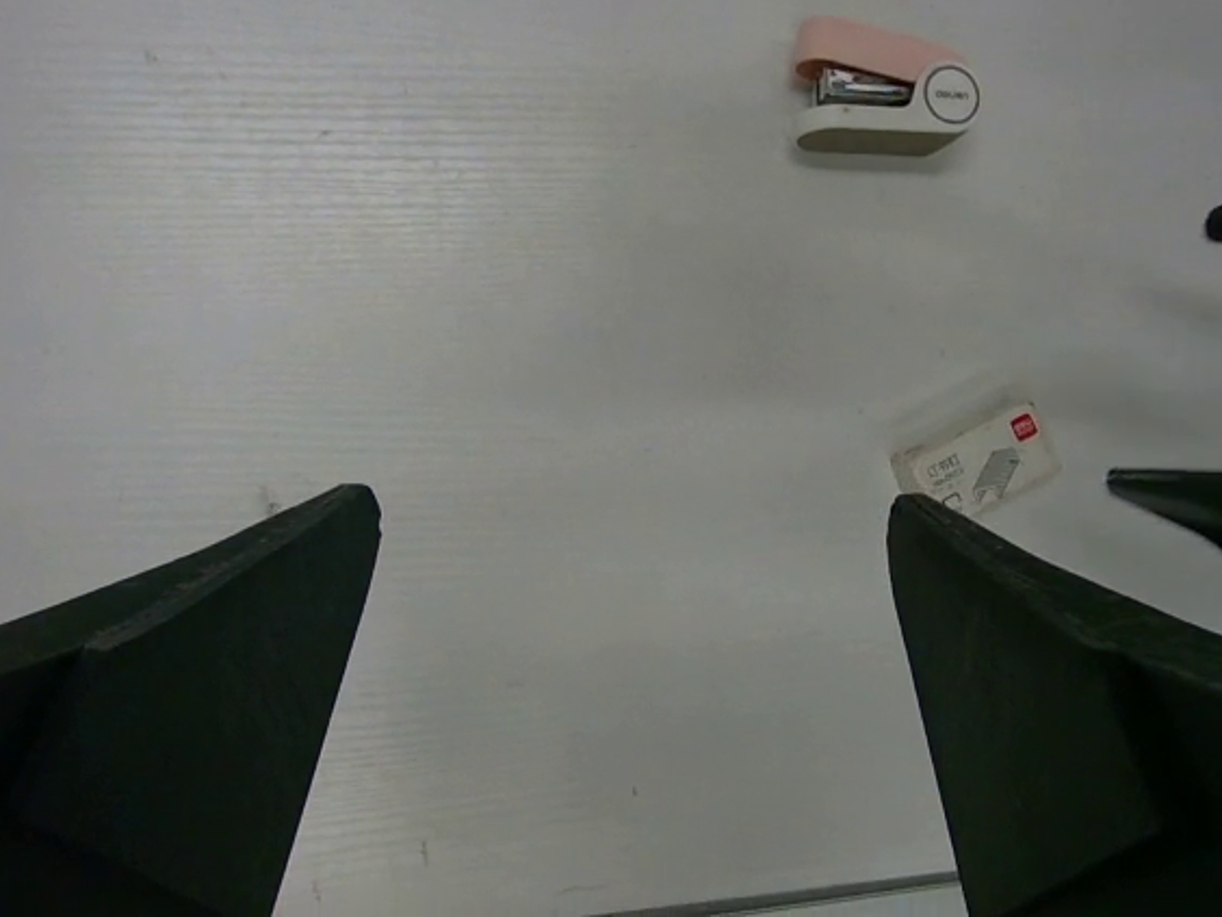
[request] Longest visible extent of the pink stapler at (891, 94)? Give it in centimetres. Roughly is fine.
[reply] 6 centimetres.
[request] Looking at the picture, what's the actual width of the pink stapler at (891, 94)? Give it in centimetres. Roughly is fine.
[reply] 4 centimetres.
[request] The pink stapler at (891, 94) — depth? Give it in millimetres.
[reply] 293 millimetres.
